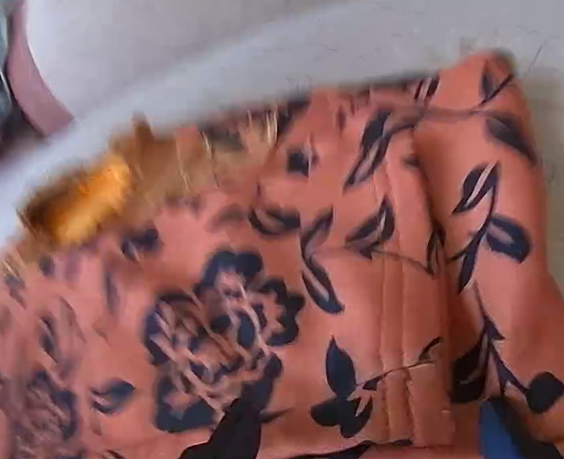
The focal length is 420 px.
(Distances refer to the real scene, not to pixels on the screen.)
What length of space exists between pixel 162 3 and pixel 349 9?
189 millimetres

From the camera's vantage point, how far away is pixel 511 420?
84mm

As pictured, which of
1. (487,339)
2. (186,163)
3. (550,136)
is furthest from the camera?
(186,163)

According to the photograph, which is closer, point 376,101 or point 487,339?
point 487,339

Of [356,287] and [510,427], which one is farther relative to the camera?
[356,287]

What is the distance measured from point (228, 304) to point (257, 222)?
39 millimetres

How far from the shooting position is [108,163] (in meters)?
0.272

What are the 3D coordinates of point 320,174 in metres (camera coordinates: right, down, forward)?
(0.017, -0.025, 0.184)

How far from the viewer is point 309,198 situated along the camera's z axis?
0.589ft

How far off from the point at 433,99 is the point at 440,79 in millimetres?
15

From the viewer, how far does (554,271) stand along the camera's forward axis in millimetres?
131

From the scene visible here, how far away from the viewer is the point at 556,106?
174 millimetres

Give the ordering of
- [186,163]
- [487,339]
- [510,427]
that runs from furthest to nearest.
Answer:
[186,163], [487,339], [510,427]

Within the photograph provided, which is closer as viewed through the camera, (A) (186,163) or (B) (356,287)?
(B) (356,287)

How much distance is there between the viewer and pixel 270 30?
14.23 inches

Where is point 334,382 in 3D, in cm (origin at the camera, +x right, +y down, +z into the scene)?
(1.6, 5.0, 12.9)

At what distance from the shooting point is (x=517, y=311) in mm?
108

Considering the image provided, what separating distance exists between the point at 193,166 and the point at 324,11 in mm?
212

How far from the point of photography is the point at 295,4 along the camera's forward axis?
0.359 meters

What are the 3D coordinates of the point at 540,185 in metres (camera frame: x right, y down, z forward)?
(0.090, -0.018, 0.126)

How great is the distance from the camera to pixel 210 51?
397 millimetres

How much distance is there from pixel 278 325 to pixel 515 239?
8.8 centimetres

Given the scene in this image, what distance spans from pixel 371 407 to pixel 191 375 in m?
0.074
